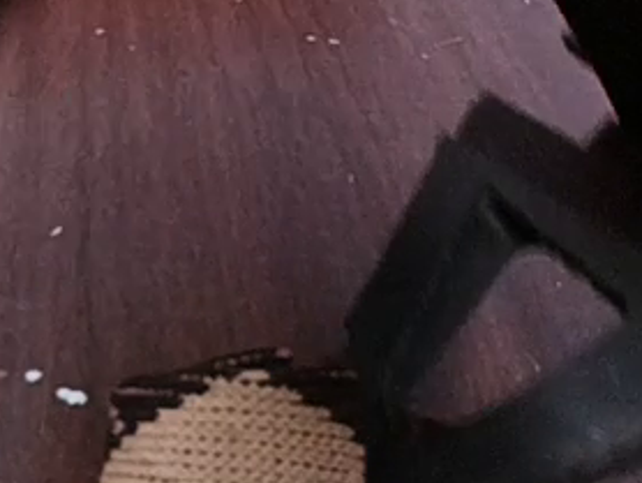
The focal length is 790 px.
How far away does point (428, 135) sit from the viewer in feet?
0.59

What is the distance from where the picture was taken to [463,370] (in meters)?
0.14

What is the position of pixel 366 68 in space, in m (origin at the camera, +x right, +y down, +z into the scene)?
(0.011, -0.042, 0.187)

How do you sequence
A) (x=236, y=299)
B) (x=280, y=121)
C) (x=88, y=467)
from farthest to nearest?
(x=280, y=121) > (x=236, y=299) > (x=88, y=467)

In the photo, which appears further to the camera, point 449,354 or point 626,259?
point 449,354

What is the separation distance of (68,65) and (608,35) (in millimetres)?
119

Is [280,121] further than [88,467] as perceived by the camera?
Yes

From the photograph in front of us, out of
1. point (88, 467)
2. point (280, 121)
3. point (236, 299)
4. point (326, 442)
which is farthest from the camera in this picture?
point (280, 121)

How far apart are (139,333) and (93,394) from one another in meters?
0.01

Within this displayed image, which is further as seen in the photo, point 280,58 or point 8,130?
point 280,58

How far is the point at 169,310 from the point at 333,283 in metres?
0.03

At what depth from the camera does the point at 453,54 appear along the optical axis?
0.20 m

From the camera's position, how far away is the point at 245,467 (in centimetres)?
8.7

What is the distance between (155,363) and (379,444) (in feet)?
0.14

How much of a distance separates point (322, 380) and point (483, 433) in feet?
0.07

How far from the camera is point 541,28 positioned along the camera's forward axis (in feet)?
0.74

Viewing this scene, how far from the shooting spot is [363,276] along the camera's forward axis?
15.0 centimetres

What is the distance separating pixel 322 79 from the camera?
180mm

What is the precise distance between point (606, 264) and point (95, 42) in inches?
4.70

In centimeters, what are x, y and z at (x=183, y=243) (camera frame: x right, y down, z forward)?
(-2.5, 0.0, 14.1)

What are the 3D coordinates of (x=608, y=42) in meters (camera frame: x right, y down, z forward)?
(0.030, -0.021, 0.077)

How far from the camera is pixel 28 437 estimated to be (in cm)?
11.2

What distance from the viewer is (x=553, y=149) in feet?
0.37
